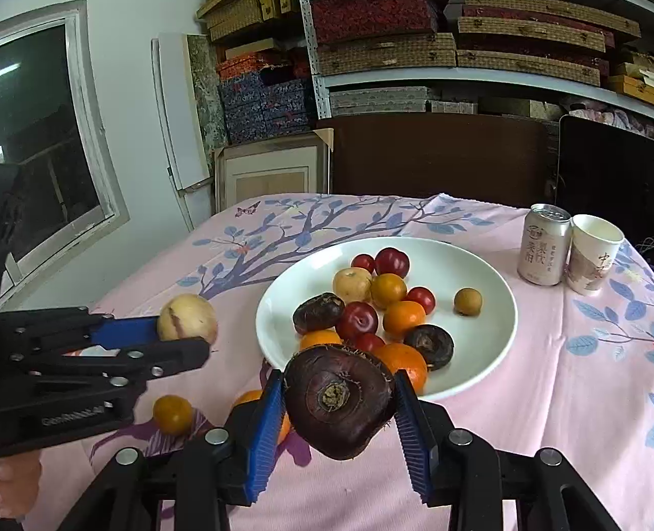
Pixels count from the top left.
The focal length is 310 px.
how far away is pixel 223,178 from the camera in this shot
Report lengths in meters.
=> 1.48 meters
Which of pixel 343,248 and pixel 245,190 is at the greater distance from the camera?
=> Pixel 245,190
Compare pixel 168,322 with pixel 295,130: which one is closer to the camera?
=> Pixel 168,322
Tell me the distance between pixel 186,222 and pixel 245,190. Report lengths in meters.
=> 0.36 meters
